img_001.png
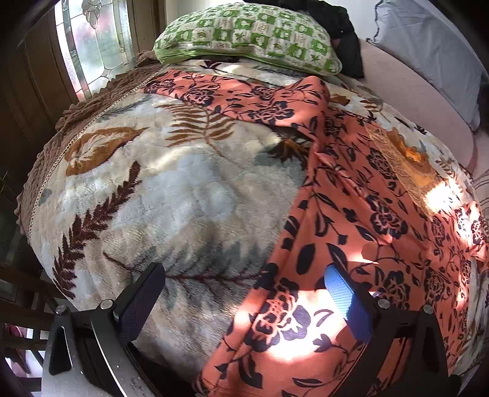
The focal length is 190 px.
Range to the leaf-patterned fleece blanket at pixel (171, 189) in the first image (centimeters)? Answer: Approx. 18.7 centimetres.
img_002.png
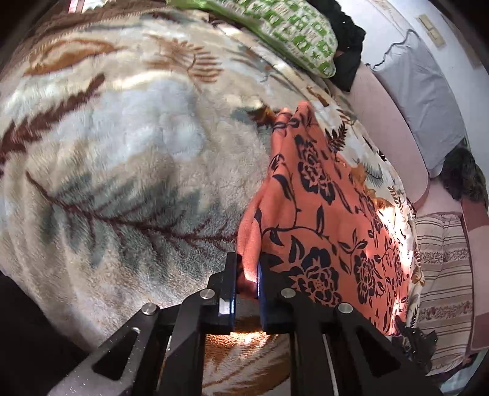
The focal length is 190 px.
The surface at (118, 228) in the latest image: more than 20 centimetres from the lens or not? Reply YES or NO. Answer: NO.
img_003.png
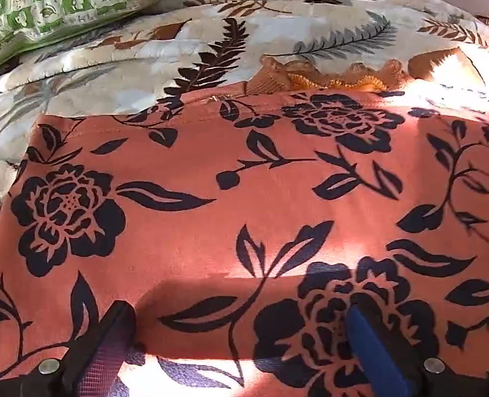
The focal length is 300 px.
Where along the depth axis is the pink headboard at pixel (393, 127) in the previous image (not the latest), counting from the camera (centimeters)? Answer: Approx. 47.4 centimetres.
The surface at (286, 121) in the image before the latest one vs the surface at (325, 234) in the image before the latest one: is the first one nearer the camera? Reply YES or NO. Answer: NO.
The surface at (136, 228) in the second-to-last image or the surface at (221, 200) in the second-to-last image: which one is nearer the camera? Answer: The surface at (136, 228) in the second-to-last image.
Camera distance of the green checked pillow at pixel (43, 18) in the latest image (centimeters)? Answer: Approx. 31.6 centimetres.
